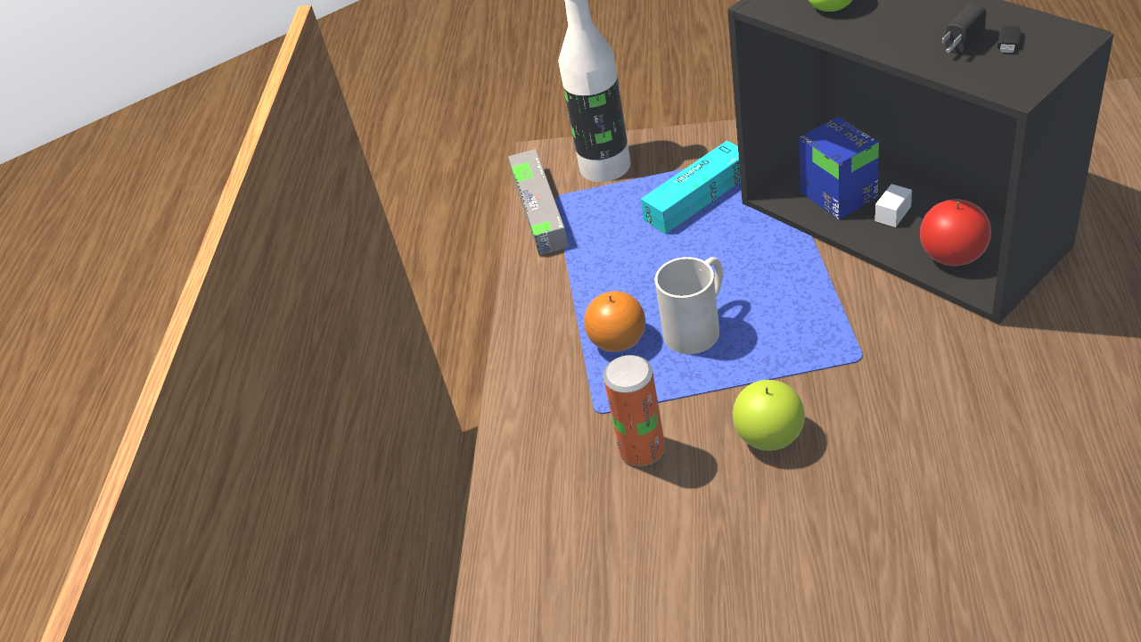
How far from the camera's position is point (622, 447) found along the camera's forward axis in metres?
1.301

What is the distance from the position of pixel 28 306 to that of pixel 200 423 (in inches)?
73.82

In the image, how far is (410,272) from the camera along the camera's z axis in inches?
106.42

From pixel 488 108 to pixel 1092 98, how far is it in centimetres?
204.1

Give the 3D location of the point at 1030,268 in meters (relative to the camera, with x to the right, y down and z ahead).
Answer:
(0.538, -0.061, 1.370)

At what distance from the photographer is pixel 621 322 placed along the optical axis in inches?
55.00

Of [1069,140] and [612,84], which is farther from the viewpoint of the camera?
[612,84]

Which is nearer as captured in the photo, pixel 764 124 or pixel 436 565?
pixel 764 124

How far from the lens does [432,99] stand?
320.2cm

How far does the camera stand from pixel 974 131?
4.768 ft

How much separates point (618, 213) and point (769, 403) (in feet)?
1.532

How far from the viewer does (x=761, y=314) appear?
1451 millimetres

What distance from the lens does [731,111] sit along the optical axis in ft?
9.648

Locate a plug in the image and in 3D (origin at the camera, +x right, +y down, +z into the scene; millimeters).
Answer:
[1008, 38], at (467, -301, 1247)

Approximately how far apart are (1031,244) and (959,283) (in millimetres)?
107

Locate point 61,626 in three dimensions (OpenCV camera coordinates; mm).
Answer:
(-421, 252, 965)

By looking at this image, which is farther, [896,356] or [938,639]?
[896,356]

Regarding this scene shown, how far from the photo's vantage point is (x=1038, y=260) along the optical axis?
1.379m
